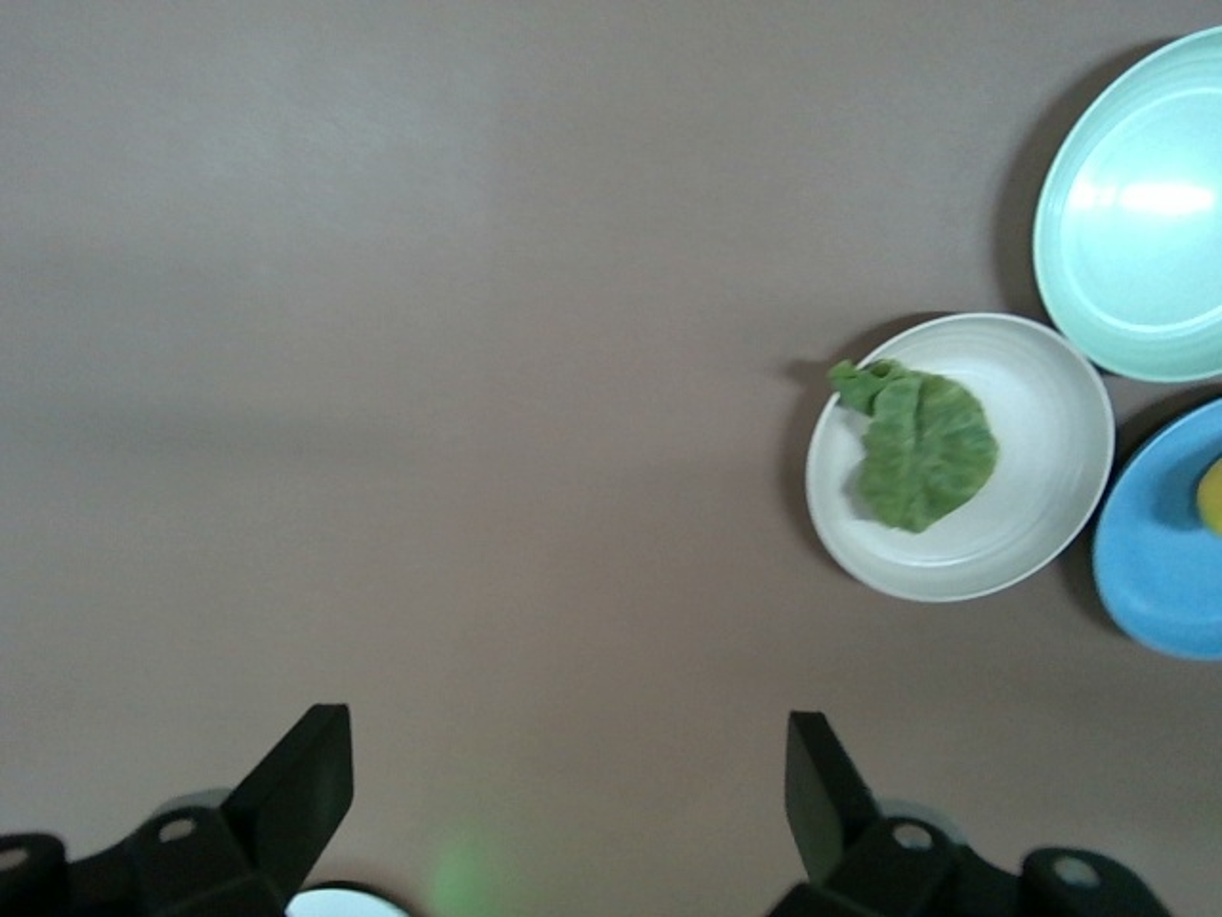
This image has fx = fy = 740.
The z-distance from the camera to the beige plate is 0.49m.
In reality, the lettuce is 0.08m wide.
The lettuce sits 0.49m from the camera.
